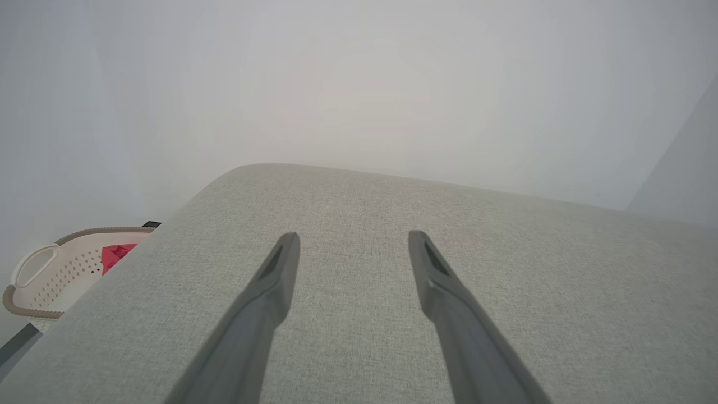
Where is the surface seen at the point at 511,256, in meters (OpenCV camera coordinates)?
(0.164, 0.065, 0.287)

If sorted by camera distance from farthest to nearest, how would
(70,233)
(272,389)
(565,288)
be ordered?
(70,233), (565,288), (272,389)

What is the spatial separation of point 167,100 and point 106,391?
1.980 ft

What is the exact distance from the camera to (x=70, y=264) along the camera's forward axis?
1.902 feet

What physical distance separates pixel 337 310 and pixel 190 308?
126 mm

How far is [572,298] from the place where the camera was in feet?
0.811

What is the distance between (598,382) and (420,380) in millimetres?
136

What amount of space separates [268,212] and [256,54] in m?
0.368

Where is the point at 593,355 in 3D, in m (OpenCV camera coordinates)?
(0.189, 0.128, 0.207)

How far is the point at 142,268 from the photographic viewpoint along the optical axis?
10.62 inches

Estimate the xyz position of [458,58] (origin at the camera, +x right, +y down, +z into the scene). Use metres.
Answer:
(0.193, -0.261, 0.517)

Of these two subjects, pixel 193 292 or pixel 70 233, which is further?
pixel 70 233

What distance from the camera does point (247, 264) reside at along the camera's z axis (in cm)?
27.3

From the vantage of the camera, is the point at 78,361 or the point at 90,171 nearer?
the point at 78,361

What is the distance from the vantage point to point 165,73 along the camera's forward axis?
570mm

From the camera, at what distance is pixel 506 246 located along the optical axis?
300 mm

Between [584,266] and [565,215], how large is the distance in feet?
0.326

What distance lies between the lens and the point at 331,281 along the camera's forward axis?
25.6 cm

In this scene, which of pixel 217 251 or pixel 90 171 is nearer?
pixel 217 251

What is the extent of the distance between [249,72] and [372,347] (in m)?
0.556

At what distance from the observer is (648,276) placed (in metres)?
0.271

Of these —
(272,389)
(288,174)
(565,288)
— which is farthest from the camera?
(288,174)

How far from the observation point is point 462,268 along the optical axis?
272 millimetres
